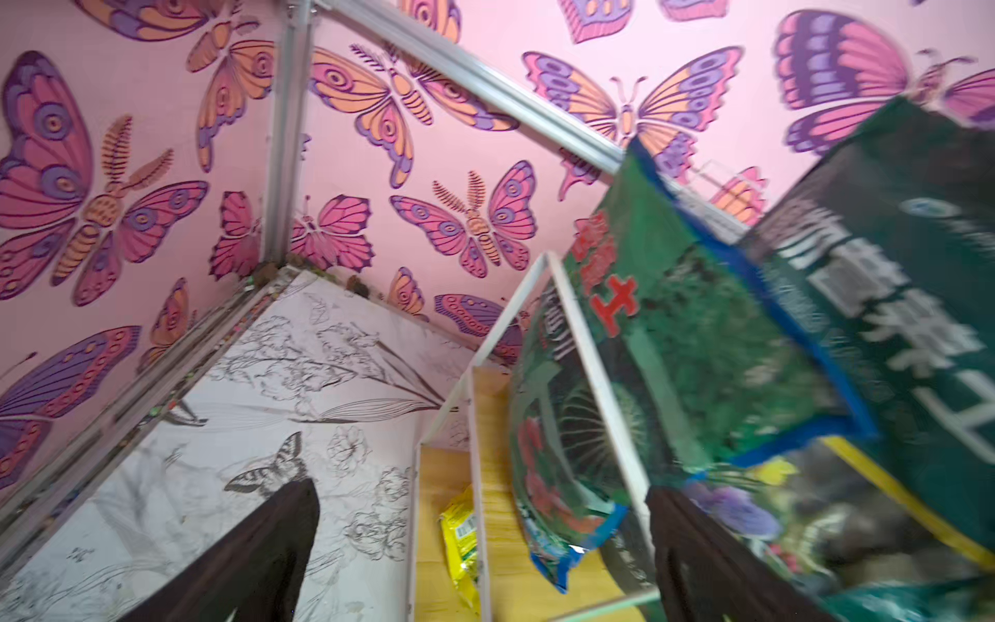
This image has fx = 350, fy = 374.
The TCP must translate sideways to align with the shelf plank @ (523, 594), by 0.030 m to the right.
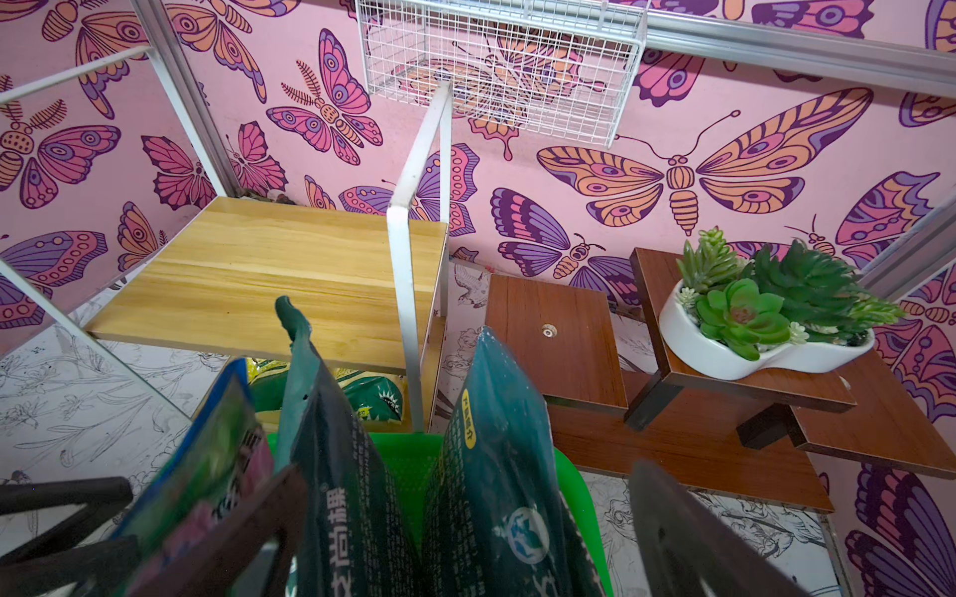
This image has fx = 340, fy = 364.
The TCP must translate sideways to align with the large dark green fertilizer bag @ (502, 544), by 0.014 m to the right.
